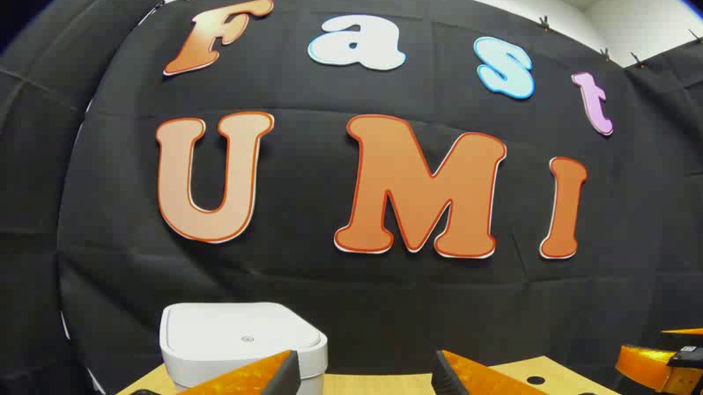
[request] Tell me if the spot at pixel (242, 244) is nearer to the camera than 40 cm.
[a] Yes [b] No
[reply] [b]
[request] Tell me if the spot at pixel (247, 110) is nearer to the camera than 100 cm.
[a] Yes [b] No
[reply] [a]
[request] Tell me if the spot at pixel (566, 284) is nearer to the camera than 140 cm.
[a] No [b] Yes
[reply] [b]
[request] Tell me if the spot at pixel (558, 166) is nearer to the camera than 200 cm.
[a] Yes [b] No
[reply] [a]
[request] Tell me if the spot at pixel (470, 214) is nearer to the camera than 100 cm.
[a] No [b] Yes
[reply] [b]
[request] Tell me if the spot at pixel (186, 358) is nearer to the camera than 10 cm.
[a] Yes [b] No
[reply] [b]
